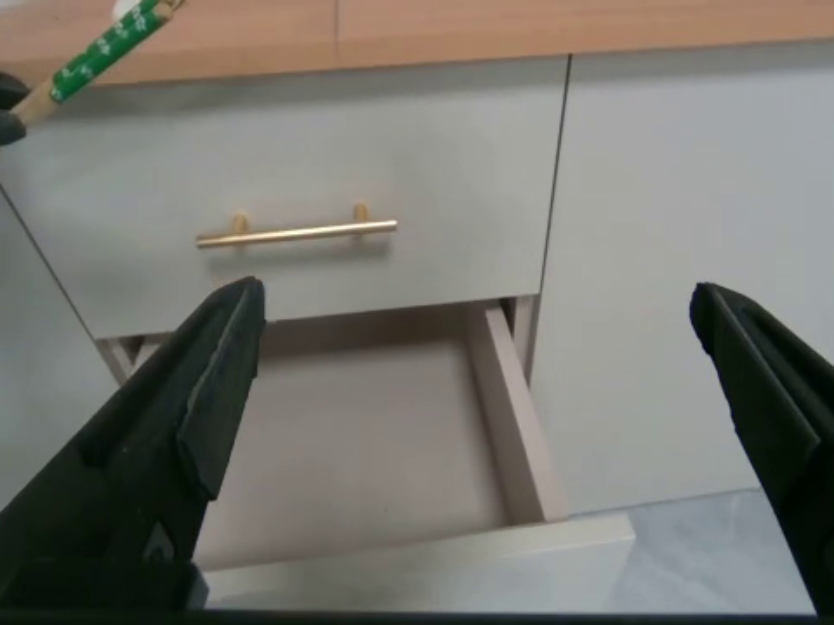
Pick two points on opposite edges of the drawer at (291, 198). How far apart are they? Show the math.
True size ≈ 37.7 cm
Edges: (25, 219), (552, 179)
Size in the image = sqrt((552 - 25)^2 + (219 - 179)^2) = 529 px
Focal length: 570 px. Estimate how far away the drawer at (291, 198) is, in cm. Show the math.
Distance = focal length * true size / size in the image = 570 * 37.7 / 529 = 40.6 cm
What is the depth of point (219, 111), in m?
0.357
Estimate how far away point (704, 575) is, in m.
0.800
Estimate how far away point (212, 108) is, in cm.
35.4
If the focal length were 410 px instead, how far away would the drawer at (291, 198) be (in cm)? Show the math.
Distance = focal length * true size / size in the image = 410 * 37.7 / 529 = 29.2 cm
